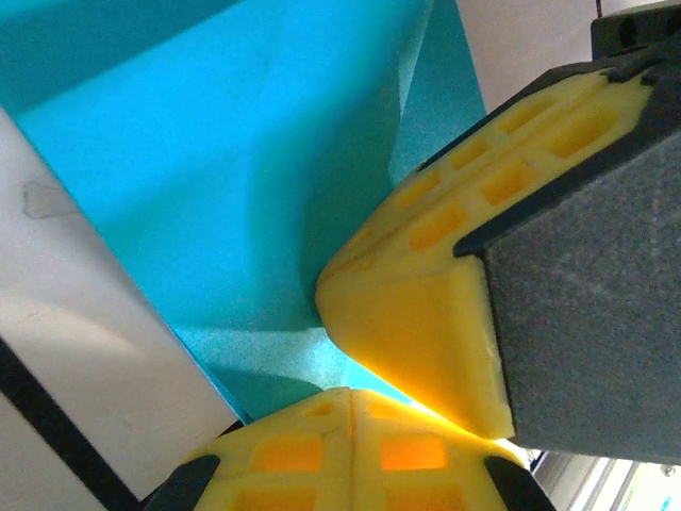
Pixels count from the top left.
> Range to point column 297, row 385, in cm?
Approx. 8.5 cm
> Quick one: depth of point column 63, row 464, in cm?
Approx. 6.3 cm
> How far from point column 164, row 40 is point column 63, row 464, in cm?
Approx. 6.6 cm
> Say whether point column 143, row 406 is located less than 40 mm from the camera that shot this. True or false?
False
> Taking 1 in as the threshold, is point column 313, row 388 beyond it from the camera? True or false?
True
